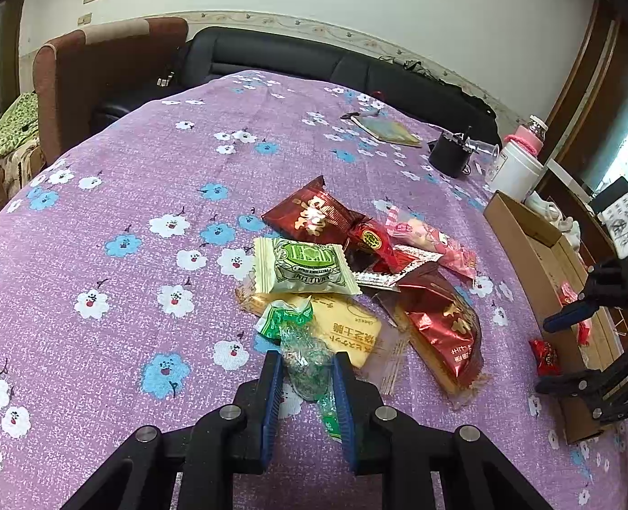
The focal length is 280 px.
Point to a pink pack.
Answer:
[432,242]

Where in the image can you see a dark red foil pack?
[445, 328]

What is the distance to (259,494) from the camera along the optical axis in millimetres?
79

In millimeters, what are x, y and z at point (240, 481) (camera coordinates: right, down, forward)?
(-29, 90, 81)

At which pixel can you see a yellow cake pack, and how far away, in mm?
(345,332), 136 mm

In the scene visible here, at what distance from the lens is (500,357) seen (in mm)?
166

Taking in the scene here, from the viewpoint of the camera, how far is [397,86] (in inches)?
47.67

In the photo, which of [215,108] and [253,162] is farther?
[215,108]

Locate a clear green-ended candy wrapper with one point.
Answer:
(305,364)

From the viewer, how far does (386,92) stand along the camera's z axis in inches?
48.23

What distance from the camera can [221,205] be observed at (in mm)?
193

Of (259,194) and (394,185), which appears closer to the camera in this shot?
(259,194)

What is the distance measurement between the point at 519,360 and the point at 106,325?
28.4 cm

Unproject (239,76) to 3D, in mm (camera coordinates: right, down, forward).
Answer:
(-150, -378, 478)

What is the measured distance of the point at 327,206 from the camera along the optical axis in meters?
0.173

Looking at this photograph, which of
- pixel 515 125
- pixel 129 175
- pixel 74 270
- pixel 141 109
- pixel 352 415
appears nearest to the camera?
pixel 352 415

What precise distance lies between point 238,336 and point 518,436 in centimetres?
19.9

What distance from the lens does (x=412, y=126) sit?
51.5 centimetres

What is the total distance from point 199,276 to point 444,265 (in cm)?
18.8

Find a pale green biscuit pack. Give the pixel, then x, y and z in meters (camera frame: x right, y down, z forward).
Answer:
(305, 267), at (-0.004, 0.006, 0.134)

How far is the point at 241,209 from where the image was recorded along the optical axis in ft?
0.638

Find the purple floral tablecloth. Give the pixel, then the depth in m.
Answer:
[128, 264], 0.135 m

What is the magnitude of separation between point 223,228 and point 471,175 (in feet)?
1.496
